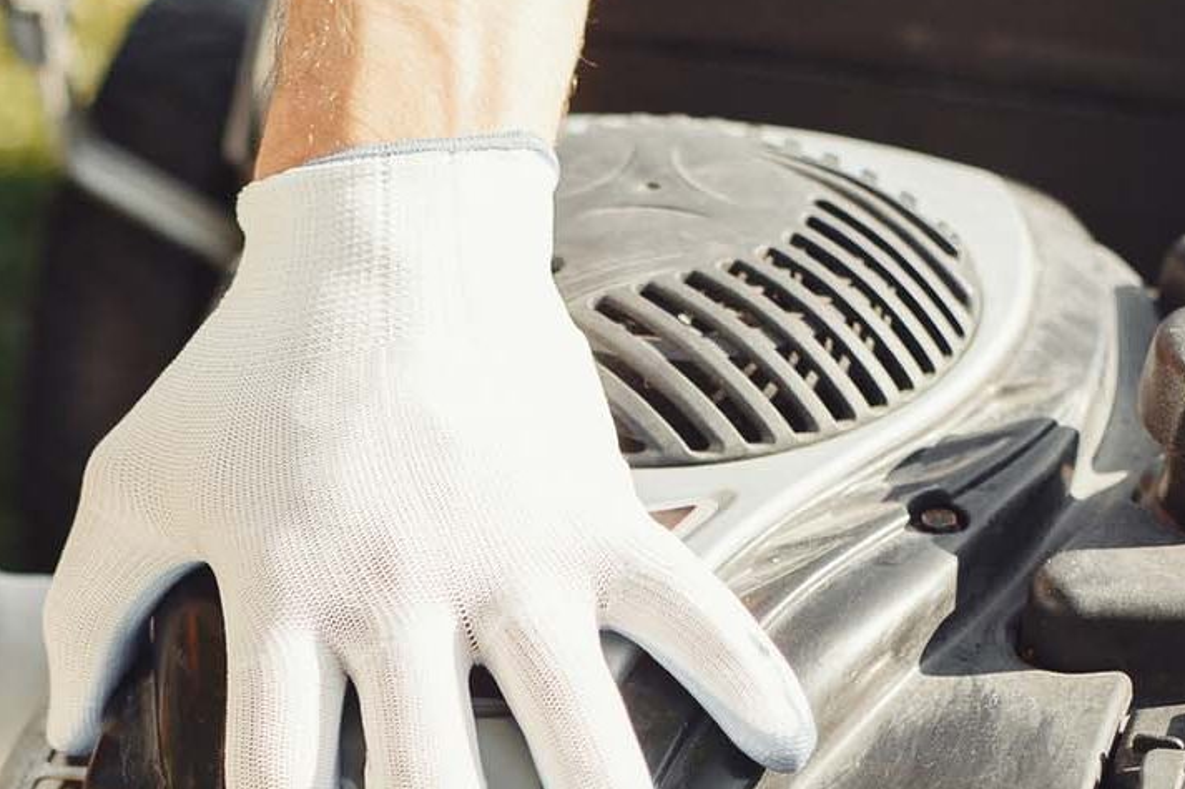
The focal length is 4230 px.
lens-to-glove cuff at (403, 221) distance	98.1cm
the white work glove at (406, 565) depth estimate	93.1cm
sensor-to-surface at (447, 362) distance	95.7cm
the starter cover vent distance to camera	103.8cm
